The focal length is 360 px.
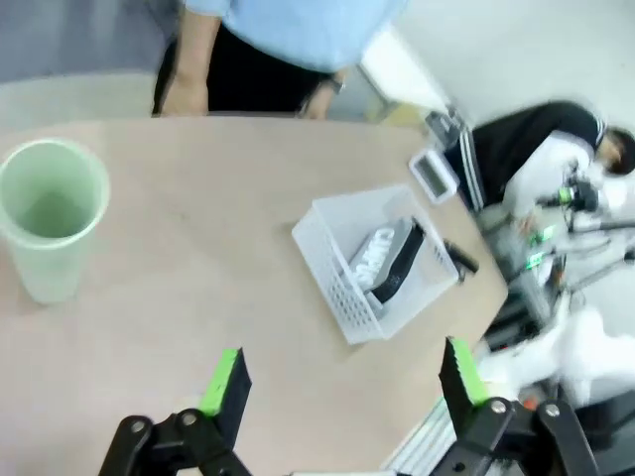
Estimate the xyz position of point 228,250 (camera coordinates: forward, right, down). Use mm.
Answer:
(457, -126, -7)

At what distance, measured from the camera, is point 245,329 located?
0.424 meters

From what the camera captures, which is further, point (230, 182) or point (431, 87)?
point (431, 87)

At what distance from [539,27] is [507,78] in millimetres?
648

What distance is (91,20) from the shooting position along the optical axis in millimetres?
1408

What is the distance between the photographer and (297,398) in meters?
0.427

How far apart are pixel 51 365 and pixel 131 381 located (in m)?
0.086

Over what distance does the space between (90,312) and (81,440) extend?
13.1cm

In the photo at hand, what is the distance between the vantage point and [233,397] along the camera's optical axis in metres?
0.121

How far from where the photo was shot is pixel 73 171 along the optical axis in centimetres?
21.8

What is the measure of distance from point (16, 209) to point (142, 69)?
5.821 feet

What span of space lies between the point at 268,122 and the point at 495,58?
3258 mm

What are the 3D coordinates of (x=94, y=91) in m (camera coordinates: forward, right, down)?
(1.304, -1.070, -0.763)

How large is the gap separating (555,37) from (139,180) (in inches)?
141.66

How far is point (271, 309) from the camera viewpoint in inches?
18.15

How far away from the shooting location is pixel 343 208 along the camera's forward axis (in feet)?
1.909

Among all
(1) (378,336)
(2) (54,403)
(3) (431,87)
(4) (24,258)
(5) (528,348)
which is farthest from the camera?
(3) (431,87)

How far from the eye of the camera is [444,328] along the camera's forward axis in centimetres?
70.7

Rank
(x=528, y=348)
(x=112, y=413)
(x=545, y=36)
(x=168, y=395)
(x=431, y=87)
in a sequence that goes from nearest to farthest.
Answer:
(x=112, y=413), (x=168, y=395), (x=528, y=348), (x=431, y=87), (x=545, y=36)

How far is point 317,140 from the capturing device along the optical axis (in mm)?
690

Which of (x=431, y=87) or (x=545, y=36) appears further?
(x=545, y=36)

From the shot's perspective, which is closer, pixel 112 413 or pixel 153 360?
pixel 112 413

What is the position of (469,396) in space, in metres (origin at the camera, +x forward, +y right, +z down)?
(0.106, 0.048, 0.046)
